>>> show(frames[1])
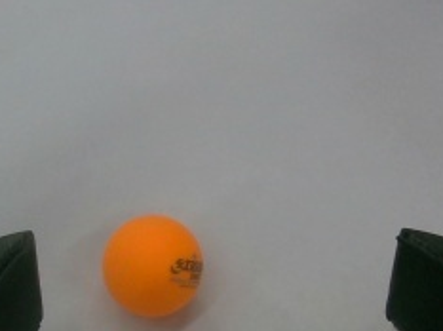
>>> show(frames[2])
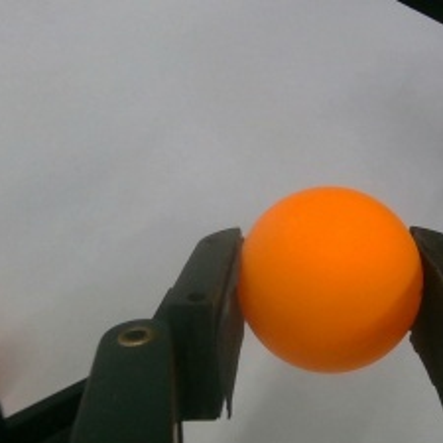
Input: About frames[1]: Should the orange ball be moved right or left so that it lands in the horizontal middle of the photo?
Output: Right
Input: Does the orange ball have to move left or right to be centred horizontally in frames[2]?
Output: Left
